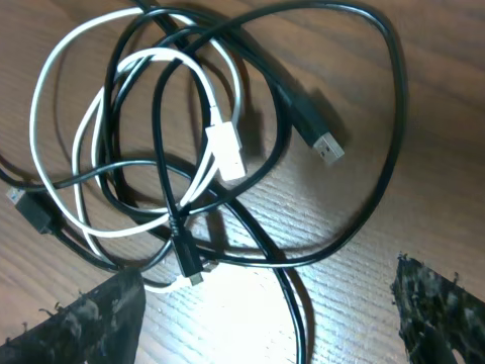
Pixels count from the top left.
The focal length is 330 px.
What's the actual width across the white USB plug? Tell me briefly.
I'd put it at 1.3cm.
What length does the white USB plug have? Tell me briefly.
Approximately 2.8cm.
